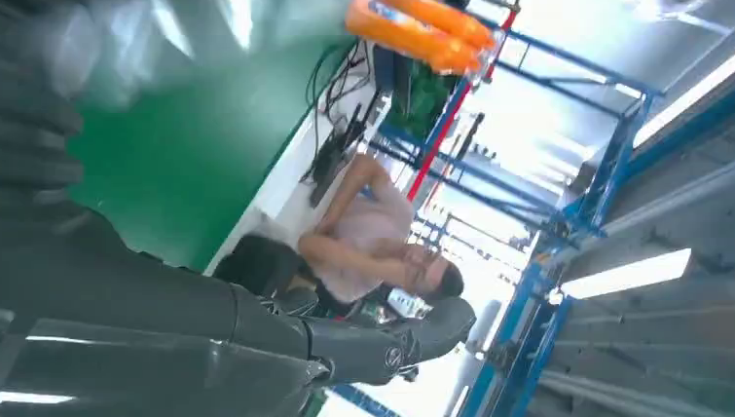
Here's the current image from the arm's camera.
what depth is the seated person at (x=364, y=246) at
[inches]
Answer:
Approximately 60.6 inches.
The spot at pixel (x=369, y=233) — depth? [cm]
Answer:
It's roughly 155.2 centimeters from the lens.
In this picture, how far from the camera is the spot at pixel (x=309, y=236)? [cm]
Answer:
Depth: 141.8 centimeters.
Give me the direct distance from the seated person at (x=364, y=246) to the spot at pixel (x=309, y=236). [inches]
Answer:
Around 8.9 inches.
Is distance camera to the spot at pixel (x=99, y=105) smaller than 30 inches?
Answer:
Yes
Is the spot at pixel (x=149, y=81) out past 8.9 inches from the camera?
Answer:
Yes
